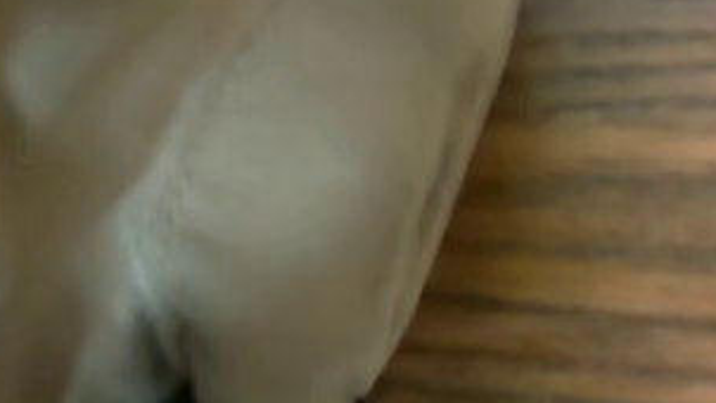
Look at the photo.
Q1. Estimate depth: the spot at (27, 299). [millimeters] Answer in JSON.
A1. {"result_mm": 101}

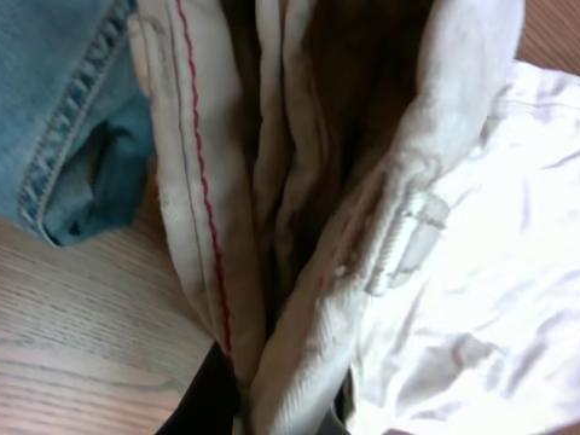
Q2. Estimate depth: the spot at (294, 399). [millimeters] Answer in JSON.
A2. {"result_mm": 64}

